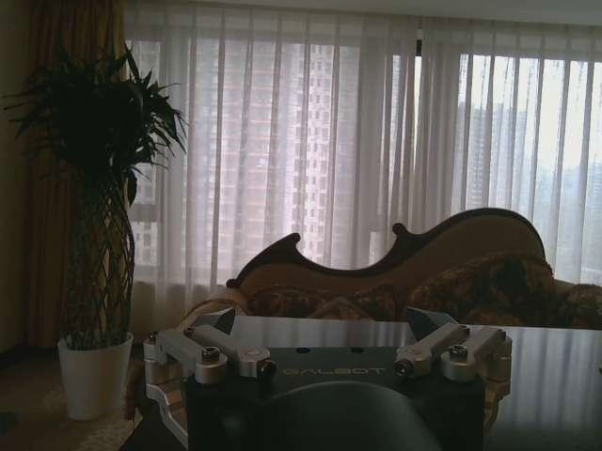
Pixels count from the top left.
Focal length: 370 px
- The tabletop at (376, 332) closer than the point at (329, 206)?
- Yes.
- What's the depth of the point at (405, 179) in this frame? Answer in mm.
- 2534mm.
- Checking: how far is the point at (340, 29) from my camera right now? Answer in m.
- 2.462m.
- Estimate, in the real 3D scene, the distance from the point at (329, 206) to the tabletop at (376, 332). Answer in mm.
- 1901mm.
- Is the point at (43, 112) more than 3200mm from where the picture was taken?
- No.
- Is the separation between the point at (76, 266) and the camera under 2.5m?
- Yes.
